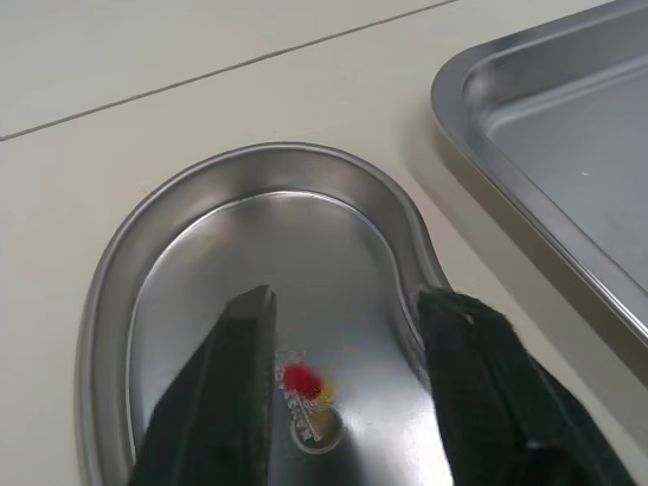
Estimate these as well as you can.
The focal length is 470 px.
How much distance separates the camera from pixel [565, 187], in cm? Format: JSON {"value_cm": 19.6}
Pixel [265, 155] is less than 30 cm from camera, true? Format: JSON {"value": true}
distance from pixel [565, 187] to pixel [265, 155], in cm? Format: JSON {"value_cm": 12.3}
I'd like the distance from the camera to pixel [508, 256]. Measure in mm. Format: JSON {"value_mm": 176}
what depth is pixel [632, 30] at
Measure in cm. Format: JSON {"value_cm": 24.1}
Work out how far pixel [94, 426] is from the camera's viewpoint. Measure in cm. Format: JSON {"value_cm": 12.5}
